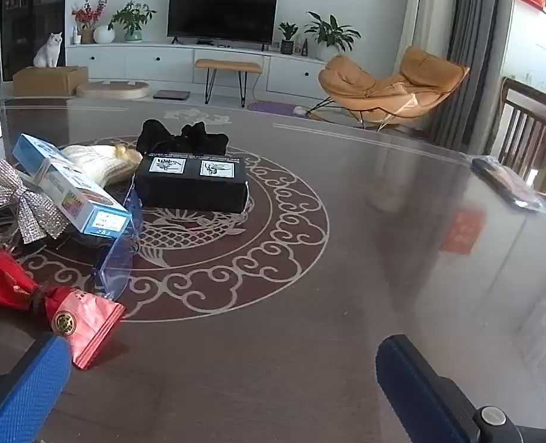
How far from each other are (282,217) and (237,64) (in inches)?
99.09

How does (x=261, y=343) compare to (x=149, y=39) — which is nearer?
(x=261, y=343)

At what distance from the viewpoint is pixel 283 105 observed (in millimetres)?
2696

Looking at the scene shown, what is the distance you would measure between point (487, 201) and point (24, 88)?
325.5 cm

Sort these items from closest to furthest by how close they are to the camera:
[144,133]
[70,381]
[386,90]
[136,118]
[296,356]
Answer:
[70,381] < [296,356] < [144,133] < [136,118] < [386,90]

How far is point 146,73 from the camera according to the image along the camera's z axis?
270.9 cm

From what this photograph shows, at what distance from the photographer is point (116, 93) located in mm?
2419

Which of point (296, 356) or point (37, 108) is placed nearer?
point (296, 356)

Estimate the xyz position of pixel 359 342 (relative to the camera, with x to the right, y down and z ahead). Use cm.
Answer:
(5.8, 7.8, 22.4)

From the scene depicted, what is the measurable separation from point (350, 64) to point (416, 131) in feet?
2.77

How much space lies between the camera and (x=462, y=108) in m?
2.28

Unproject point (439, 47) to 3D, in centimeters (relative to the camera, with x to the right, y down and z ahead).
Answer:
(131.4, -131.7, 236.4)

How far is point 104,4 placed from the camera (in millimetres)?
2534

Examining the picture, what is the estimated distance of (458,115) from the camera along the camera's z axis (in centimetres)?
232.2

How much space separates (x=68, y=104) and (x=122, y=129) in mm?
202

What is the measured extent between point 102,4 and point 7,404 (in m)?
3.45

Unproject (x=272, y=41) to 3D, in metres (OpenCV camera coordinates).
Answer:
(0.037, -1.488, 2.755)

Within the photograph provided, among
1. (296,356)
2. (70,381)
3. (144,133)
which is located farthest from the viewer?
(144,133)

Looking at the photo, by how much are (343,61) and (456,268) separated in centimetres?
213.4

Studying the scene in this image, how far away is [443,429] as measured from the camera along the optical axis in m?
0.07

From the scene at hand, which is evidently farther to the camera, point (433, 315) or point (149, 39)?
point (149, 39)

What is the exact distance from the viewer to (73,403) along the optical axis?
0.15m

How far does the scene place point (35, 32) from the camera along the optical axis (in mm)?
2514
